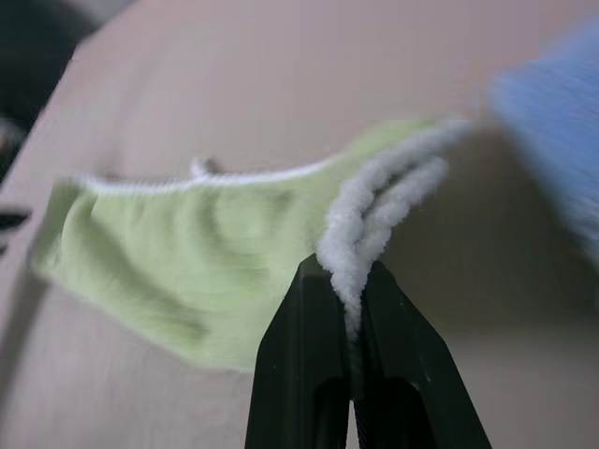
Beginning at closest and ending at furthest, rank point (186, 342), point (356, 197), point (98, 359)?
point (356, 197) < point (186, 342) < point (98, 359)

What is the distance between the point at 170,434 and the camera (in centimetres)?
21.4

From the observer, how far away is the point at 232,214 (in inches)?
8.48

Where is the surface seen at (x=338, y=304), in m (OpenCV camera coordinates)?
(0.008, 0.015, 0.069)

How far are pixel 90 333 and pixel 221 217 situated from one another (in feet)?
0.596

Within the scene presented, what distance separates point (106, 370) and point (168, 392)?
77mm

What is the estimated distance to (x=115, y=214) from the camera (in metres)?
0.317

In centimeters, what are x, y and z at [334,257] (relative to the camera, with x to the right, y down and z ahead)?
(0.8, 0.7, 7.8)

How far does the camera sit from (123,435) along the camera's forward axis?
0.781 ft

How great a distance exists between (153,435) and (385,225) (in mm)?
217

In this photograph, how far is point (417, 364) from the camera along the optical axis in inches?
2.38

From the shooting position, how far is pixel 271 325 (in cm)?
6.8

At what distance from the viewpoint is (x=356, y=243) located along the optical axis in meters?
0.080

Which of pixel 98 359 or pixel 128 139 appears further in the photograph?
pixel 128 139

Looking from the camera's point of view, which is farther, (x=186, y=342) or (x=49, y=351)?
(x=49, y=351)

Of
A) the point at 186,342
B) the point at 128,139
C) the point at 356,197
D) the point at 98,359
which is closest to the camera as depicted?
the point at 356,197

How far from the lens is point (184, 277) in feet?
0.731

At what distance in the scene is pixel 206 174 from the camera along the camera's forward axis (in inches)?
10.85

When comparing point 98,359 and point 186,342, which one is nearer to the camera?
point 186,342

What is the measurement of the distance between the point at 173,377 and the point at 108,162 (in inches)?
11.24

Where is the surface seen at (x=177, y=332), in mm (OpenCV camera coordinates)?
(-67, 62, 210)

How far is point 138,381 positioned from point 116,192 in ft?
0.549
